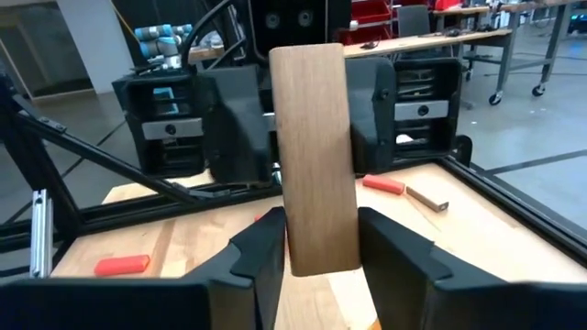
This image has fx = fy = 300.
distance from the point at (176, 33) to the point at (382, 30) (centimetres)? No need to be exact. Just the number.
266

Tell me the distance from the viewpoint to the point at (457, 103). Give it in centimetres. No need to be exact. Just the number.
16

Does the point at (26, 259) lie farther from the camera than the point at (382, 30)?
No.

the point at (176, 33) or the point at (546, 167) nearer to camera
point at (546, 167)

